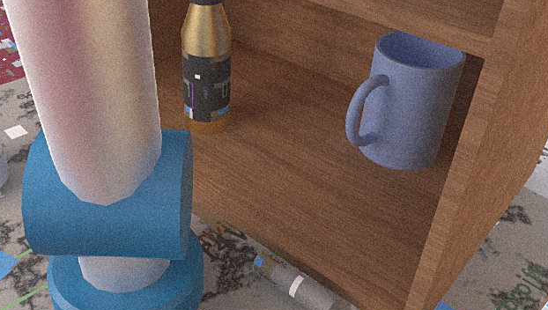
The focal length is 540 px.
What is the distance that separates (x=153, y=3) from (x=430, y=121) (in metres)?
0.322

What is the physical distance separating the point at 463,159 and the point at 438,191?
0.208 m

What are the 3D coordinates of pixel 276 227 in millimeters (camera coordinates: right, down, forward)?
(2, 57, 433)

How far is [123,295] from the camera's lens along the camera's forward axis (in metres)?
0.340

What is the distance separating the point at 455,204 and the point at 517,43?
9.3 cm

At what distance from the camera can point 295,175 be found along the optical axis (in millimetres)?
486

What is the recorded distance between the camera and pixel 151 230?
0.297m

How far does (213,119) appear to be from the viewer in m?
0.517

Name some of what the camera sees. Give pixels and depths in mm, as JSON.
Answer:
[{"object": "battery", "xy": [296, 284], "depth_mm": 381}, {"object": "bottle", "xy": [206, 59], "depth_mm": 476}, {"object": "mug", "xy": [405, 100], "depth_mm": 460}]

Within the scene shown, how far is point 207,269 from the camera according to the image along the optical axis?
407 mm

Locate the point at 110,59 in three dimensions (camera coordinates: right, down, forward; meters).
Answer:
(-0.070, -0.041, 0.229)

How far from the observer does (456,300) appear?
402 mm

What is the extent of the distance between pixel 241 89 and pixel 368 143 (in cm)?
17.3

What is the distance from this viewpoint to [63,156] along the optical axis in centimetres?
26.9

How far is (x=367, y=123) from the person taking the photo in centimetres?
50.1
